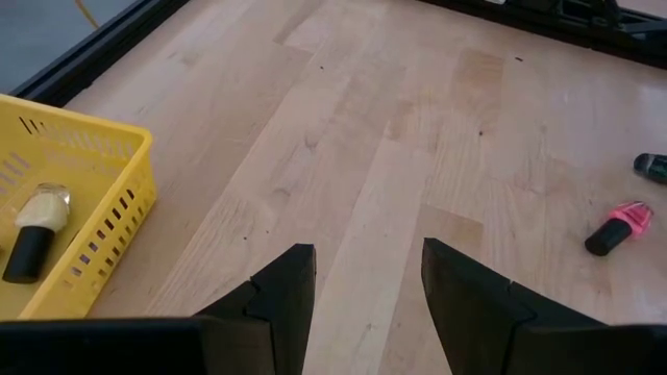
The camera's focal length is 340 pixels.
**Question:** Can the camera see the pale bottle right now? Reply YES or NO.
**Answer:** YES

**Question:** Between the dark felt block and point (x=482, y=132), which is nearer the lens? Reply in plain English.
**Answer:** I can't answer that: there isn't a dark felt block in the photo.

